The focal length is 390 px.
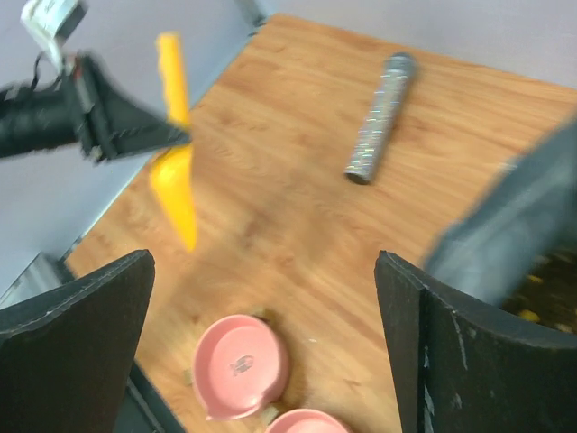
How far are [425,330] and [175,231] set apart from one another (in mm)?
653

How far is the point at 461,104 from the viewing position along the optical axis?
23.53 inches

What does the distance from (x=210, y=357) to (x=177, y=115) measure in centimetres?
33.4

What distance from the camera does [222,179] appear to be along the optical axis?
0.714 metres

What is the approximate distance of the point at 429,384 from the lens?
0.095m

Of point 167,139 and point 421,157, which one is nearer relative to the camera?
point 167,139

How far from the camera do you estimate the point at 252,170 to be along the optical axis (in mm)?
696

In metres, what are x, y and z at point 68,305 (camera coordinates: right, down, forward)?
(-0.054, 0.022, 0.092)

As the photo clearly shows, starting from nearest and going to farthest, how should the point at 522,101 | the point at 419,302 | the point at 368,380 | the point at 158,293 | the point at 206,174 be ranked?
the point at 419,302, the point at 368,380, the point at 522,101, the point at 158,293, the point at 206,174

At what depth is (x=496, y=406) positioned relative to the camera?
0.067 m

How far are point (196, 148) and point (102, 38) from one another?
266 millimetres

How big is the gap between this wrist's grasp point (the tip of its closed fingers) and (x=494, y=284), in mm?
171

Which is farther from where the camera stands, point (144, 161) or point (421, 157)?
point (144, 161)

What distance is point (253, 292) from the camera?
1.943ft

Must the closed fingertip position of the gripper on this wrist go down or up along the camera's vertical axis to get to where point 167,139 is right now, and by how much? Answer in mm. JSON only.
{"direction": "up", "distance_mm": 96}

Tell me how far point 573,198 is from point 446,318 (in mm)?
205

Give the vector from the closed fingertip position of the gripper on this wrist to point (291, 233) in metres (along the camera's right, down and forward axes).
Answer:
(0.016, 0.009, 0.463)

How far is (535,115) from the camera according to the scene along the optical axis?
0.547 metres

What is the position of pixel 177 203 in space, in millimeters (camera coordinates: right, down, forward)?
(-117, -14, 403)

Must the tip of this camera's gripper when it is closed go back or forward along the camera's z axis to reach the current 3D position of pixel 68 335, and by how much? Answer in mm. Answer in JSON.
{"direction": "back", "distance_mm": 62}

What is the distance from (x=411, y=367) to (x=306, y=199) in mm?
525

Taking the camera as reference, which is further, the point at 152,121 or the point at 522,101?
the point at 522,101

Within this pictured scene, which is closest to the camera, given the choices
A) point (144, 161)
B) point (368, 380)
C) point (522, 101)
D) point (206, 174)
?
point (368, 380)

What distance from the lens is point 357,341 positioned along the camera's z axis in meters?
0.508

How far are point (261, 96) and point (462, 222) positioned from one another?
0.609m

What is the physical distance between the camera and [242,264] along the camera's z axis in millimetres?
621

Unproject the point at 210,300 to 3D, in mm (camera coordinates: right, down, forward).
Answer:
(-125, 134, 615)
